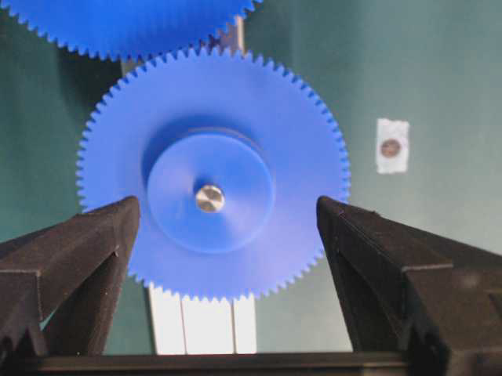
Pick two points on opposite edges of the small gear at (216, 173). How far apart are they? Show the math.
True span: about 12.3 cm
Edge pixels: (141, 66), (293, 282)
Span in the image = sqrt((293 - 141)^2 + (282 - 66)^2) = 264 px
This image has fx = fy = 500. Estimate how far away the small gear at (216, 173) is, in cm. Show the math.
Distance from the camera = focal length * true span / span in the image = 500 * 12.3 / 264 = 23.3 cm
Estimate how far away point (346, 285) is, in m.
0.136
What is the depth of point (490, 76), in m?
0.279
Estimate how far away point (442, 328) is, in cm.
8.6
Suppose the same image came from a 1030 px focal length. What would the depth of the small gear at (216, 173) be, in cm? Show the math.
Distance from the camera = focal length * true span / span in the image = 1030 * 12.3 / 264 = 48.0 cm
